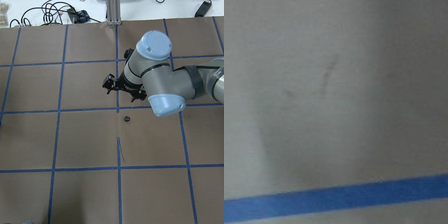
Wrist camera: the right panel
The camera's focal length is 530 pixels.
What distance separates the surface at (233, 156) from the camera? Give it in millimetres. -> 215 millimetres or so.
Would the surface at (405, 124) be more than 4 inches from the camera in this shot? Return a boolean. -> True
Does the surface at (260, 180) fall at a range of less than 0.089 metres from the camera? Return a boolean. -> False
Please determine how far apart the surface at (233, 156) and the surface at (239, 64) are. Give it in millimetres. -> About 37 millimetres.
